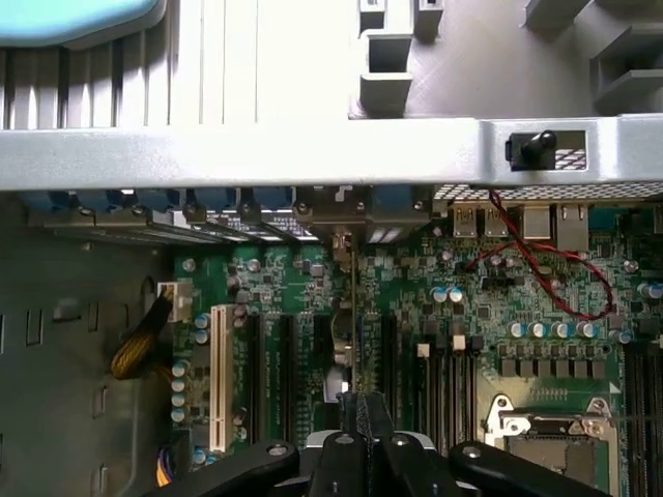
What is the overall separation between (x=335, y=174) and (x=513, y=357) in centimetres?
19.7

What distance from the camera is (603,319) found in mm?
242

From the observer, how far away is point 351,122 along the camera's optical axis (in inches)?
4.08

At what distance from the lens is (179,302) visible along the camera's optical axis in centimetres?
23.9

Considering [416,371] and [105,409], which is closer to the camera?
[105,409]

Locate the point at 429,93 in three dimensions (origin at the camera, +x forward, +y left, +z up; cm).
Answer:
(27.0, -6.6, 10.6)

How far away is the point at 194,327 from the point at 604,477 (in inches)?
10.34

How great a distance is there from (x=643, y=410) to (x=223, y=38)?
0.36 m

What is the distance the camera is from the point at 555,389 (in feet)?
0.79

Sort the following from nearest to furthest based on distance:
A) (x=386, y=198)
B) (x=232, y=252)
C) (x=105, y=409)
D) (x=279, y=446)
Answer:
(x=279, y=446) → (x=386, y=198) → (x=105, y=409) → (x=232, y=252)

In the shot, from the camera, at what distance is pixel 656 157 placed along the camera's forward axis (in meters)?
0.10

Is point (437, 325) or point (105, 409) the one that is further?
point (437, 325)

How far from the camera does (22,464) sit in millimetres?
152

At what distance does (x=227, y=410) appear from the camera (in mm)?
244

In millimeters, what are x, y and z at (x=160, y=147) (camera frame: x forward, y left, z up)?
(106, 45, 28)

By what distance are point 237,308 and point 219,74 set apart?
162 mm

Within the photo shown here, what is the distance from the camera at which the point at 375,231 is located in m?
0.17

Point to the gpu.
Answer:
(355,311)
